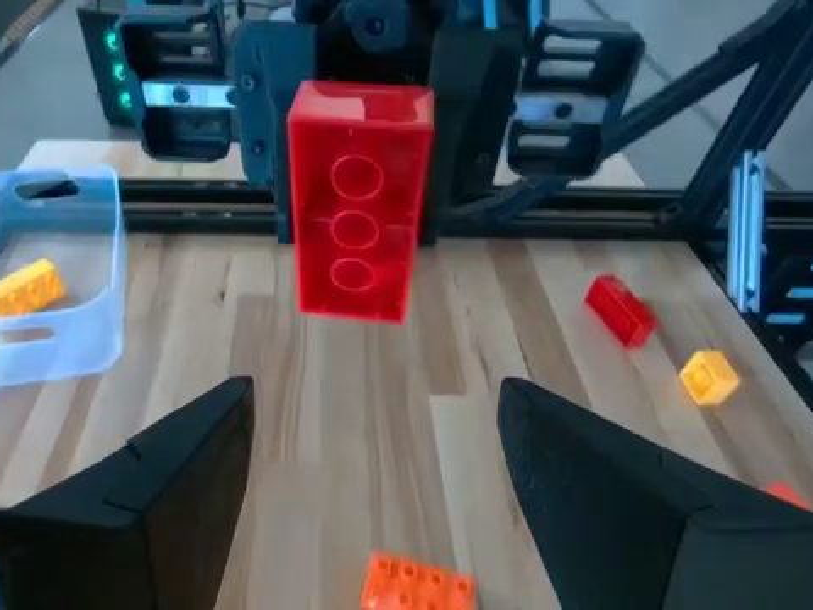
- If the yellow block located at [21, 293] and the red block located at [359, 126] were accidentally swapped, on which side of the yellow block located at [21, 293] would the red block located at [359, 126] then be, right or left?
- Left.
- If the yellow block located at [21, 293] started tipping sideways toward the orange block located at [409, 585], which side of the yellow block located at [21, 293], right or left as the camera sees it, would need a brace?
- Right.
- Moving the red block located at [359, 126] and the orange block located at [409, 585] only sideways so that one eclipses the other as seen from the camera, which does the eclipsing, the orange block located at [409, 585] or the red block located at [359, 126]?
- The red block.
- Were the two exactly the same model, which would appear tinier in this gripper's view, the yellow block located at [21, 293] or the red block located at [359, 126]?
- The yellow block.
